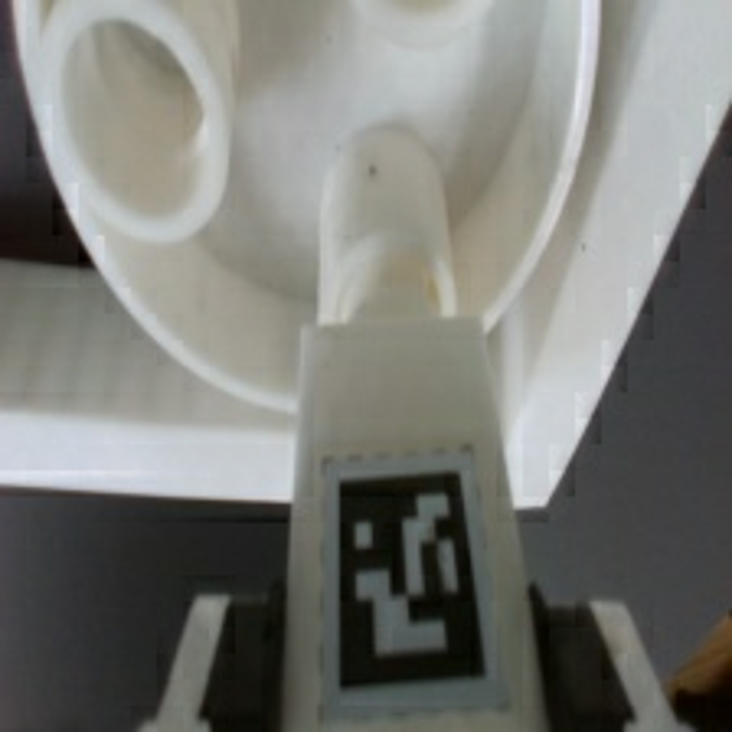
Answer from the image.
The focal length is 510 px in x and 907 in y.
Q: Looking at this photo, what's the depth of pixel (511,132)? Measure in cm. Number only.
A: 12.3
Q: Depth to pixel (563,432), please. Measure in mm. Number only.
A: 145
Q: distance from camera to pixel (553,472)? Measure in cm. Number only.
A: 15.4
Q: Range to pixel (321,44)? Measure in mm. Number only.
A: 115
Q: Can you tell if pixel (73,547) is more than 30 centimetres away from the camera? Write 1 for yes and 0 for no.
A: 0
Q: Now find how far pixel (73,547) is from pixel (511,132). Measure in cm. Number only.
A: 20.1
